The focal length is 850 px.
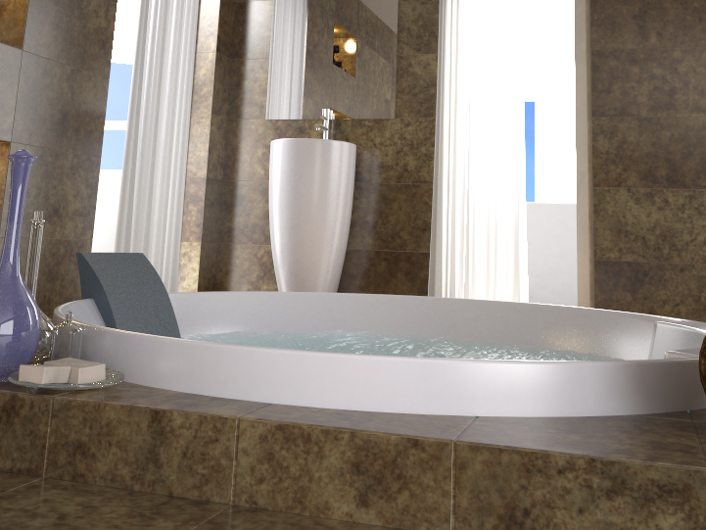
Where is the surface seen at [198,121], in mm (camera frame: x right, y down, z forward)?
(-877, -796, 4749)

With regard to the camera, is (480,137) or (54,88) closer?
(54,88)

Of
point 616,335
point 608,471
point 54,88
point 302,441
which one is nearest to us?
point 608,471

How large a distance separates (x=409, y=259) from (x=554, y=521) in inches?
133

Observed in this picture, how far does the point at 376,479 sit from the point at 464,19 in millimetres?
3554

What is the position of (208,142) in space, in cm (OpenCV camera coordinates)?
(-81, -68, 473)

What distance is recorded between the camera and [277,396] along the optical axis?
1.50 meters

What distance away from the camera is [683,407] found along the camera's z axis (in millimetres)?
1584

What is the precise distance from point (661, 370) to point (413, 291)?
304 cm

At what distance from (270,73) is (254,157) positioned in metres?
0.49

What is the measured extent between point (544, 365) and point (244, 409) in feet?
1.62

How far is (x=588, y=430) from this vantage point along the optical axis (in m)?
1.38

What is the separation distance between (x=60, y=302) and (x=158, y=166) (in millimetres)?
859

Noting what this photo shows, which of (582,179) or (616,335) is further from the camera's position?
(582,179)

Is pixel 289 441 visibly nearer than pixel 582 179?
Yes

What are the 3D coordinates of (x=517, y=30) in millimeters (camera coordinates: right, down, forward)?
(878, -1223, 4349)

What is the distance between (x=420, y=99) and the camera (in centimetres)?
456

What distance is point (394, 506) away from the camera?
1306 mm

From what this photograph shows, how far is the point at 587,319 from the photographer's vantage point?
2.87m

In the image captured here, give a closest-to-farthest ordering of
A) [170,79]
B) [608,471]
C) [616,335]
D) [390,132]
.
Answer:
[608,471], [616,335], [170,79], [390,132]

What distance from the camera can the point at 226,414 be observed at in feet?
4.56

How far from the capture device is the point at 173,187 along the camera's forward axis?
4.31 metres

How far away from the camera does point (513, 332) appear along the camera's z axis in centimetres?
301
